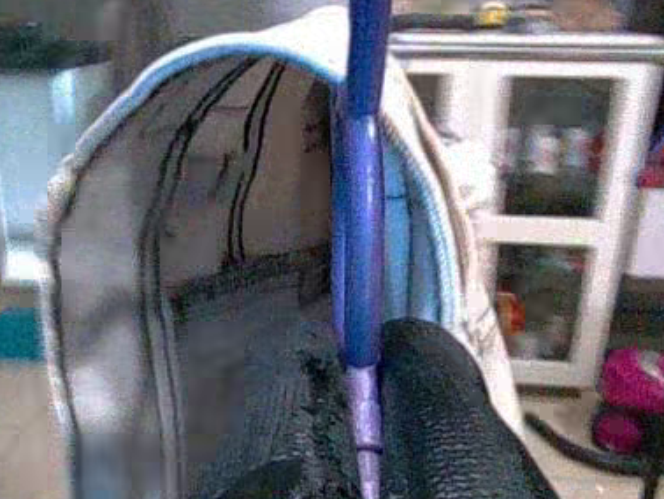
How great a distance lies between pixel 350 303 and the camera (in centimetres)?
9.0

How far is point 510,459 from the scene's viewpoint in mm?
66

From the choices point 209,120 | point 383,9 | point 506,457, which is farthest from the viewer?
point 209,120

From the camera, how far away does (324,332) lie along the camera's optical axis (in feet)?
0.287

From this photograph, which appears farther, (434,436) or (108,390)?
(108,390)

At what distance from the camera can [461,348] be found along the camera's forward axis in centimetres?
8.7

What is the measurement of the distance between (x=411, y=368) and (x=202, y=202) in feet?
0.342

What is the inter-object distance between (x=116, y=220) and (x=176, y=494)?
0.075 meters

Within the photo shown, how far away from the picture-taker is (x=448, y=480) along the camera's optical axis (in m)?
0.063

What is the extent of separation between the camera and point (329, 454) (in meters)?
0.066

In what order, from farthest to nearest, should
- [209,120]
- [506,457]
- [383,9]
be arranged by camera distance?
[209,120], [383,9], [506,457]

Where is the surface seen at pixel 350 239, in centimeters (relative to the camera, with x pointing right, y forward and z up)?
(0.2, 9.2, 0.1)

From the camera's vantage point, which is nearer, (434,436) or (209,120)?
(434,436)

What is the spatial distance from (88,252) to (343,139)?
90 millimetres

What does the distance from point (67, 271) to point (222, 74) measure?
2.22 inches

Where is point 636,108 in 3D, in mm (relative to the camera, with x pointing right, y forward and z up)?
(541, 1299, 250)

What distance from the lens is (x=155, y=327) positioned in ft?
0.574

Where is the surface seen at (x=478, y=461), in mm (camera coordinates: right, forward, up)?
(13, 64, -19)

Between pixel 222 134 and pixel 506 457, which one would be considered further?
pixel 222 134

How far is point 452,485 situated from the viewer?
0.062m

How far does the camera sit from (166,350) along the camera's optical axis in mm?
177

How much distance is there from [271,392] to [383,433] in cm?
1.3
